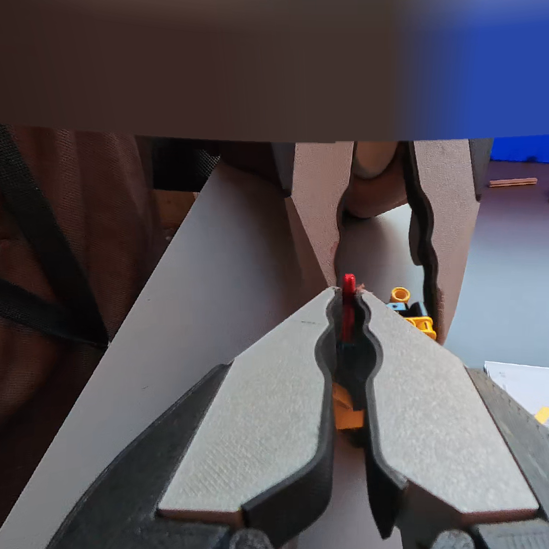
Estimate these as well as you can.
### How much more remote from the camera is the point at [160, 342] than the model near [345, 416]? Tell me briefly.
Roughly 6.9 centimetres.

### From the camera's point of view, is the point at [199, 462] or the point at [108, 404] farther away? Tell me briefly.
The point at [108, 404] is more distant.

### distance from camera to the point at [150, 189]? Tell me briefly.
32.0 centimetres from the camera.

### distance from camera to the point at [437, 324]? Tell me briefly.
Its depth is about 15.6 centimetres.

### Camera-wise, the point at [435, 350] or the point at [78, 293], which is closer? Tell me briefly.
Pretty sure it's the point at [435, 350].

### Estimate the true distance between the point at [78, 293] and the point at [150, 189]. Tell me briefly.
About 10.7 centimetres apart.

